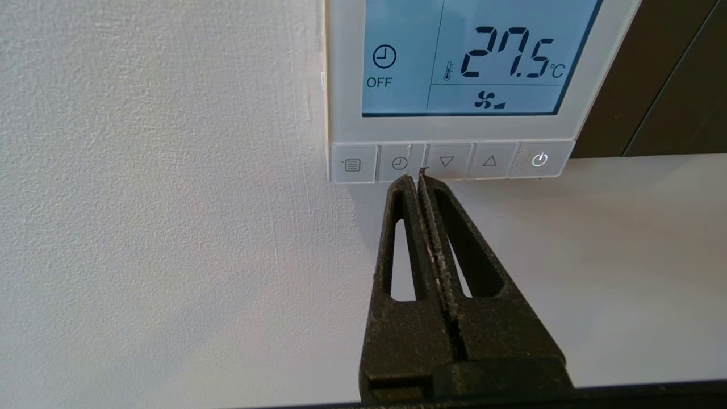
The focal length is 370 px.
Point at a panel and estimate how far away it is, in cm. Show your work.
Location: (455, 131)
Opposite edges: (328, 92), (598, 92)
Size in pixels = 598 - 328 = 270 px
True size ≈ 8.8 cm
Distance = focal length × true size / size in pixels = 370 × 8.8 / 270 = 12.1 cm
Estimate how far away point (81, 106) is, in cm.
11.9
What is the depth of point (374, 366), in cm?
6.9
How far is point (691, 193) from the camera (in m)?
0.18
